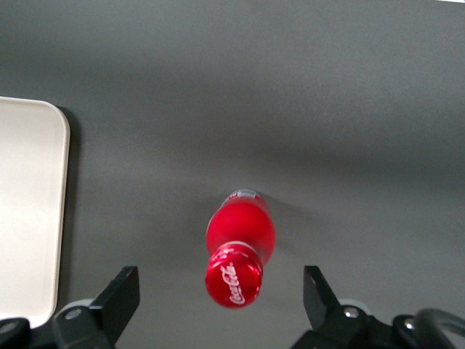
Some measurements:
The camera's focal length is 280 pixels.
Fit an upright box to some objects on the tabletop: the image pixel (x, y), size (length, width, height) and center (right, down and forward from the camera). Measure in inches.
- red coca-cola bottle: [240, 238]; [1.7, 1.7, 7.0]; [0.3, 1.5, 8.6] in

